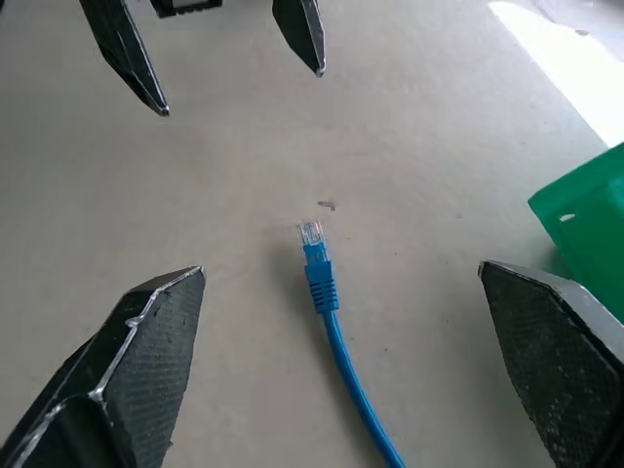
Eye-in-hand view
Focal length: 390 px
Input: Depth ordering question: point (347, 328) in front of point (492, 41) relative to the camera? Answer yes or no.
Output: yes
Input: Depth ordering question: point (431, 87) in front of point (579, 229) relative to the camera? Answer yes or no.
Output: no
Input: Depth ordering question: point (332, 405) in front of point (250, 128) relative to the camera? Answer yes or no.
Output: yes
